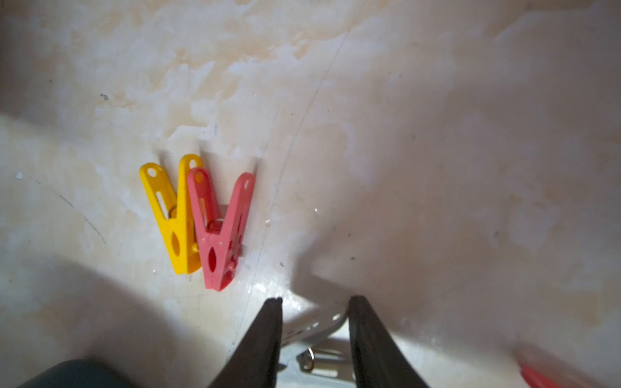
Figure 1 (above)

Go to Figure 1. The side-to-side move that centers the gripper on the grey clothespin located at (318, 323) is 0.2 centimetres to the left.
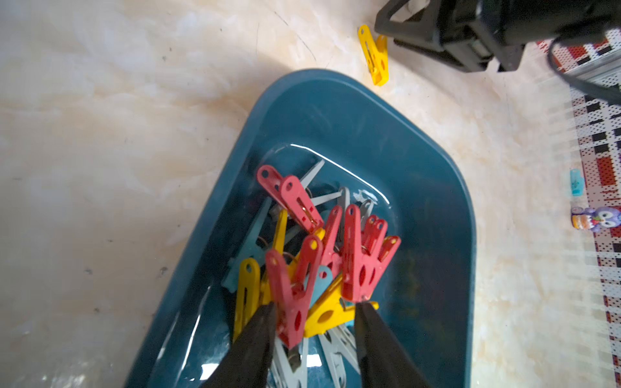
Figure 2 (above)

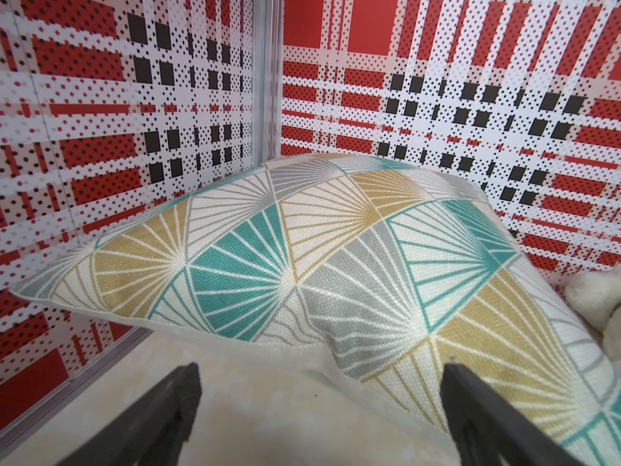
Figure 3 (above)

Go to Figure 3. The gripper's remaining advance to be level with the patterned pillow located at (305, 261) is 7.3 centimetres.
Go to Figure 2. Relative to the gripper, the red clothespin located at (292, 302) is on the left.
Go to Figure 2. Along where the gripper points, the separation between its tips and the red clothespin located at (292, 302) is 1.3 centimetres.
